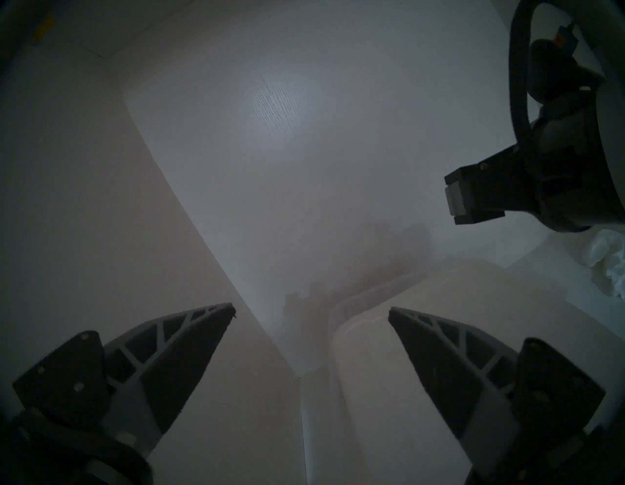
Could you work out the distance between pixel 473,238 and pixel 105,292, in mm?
766 mm.
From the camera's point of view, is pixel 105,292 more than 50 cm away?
No.
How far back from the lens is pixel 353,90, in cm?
48 cm.
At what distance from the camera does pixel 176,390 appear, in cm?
7 cm.
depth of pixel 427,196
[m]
0.56 m.
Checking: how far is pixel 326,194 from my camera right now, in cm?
53 cm.
